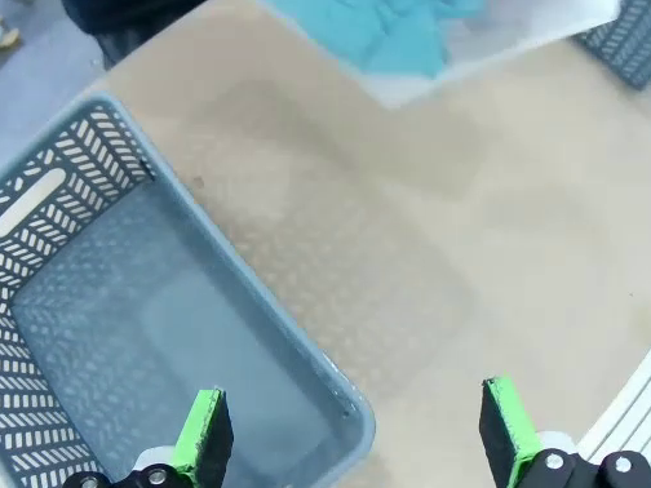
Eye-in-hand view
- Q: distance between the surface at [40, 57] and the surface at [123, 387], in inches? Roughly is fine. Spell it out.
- sixty-nine inches
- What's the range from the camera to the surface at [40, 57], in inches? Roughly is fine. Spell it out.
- sixty-one inches
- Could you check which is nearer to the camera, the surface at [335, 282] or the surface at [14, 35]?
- the surface at [335, 282]
